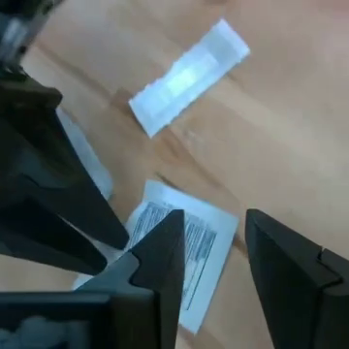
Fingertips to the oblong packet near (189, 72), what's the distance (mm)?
approx 79 mm

